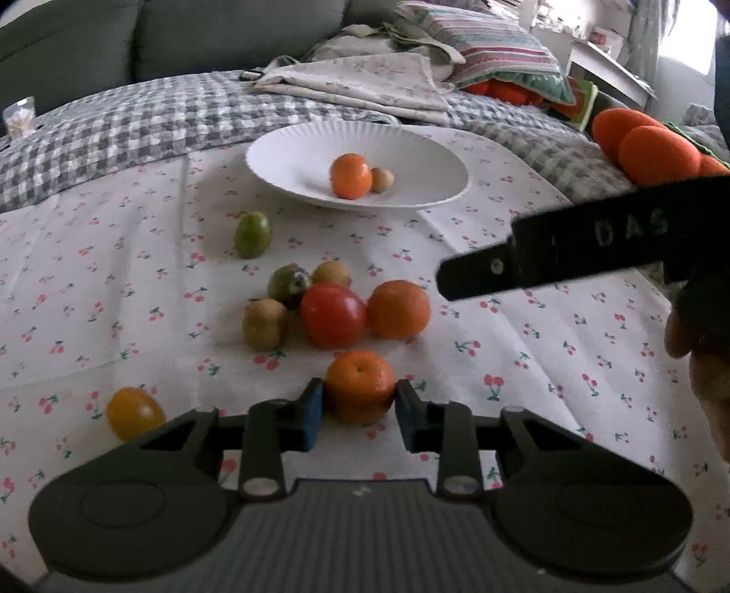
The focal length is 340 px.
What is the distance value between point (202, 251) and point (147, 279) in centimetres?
5.0

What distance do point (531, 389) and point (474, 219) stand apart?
19.1 cm

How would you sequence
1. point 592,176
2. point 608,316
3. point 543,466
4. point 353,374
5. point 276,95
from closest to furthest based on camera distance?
point 543,466, point 353,374, point 608,316, point 592,176, point 276,95

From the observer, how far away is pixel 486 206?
0.334 meters

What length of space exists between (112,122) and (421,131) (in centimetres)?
44.6

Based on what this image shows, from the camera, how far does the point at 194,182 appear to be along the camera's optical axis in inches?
12.31

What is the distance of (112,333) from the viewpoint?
17.9 centimetres

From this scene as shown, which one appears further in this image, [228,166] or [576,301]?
[228,166]

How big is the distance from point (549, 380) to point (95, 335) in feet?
0.990

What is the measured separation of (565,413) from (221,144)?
45.0 cm

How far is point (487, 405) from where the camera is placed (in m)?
0.177

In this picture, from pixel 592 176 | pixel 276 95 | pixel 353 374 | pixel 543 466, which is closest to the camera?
pixel 543 466

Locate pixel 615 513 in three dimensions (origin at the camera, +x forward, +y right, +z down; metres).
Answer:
(0.041, 0.048, 0.039)

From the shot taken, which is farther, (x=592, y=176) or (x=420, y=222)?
(x=592, y=176)

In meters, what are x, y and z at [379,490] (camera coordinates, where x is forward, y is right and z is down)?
(0.060, 0.004, 0.036)

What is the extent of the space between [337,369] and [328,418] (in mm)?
31

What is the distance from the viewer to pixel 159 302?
202 mm

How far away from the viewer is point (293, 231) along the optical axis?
0.895 feet

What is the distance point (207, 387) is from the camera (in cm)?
16.6

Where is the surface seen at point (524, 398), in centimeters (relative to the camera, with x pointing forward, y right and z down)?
(18.1, 9.8, 5.5)

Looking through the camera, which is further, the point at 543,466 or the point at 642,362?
the point at 642,362

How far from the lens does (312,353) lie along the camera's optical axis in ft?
0.624

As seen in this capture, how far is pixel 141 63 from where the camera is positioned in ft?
1.897
